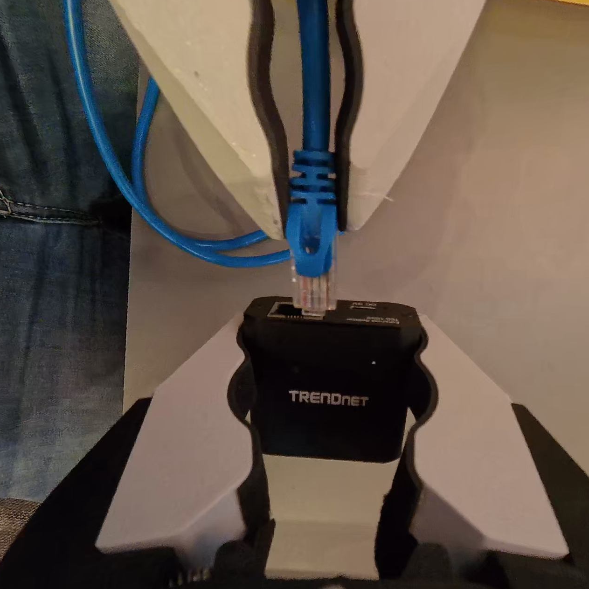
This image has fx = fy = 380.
<question>From this vantage point, how far off is point x=224, y=390? Tell me briefly.</question>
<answer>Maybe 0.093 meters.</answer>
<question>What's the z-distance of point x=252, y=483 from the camera? Tell me briefly.</question>
<answer>0.068 meters or so.</answer>
<question>camera to point x=7, y=262 distance pls
Tell me briefly.</question>
<answer>Roughly 0.281 meters.</answer>
<question>Checking: how far is point x=157, y=250 from my camera right now? Answer in a sentence.</question>
<answer>The depth is 0.254 meters.</answer>
<question>Figure out whether point x=474, y=206 or point x=544, y=441 is nearer the camera. Answer in a sentence.</question>
<answer>Pretty sure it's point x=544, y=441.</answer>
<question>Tell me the distance from the camera to point x=235, y=357. Answer in a sentence.</question>
<answer>Its depth is about 0.105 meters.</answer>
